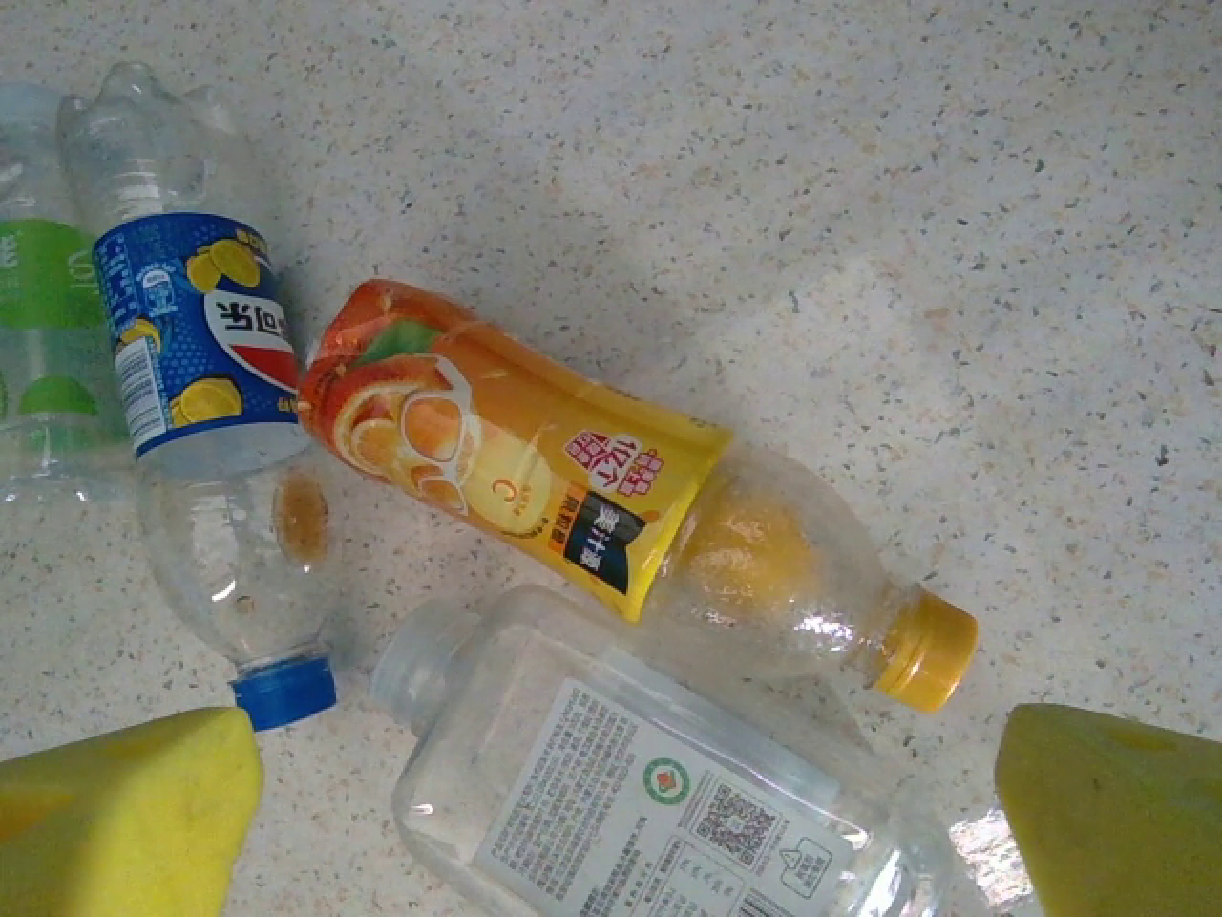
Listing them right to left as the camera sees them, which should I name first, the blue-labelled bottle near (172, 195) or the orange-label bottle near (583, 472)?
the orange-label bottle
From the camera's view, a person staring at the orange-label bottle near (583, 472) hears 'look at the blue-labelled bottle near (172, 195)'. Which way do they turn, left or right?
left
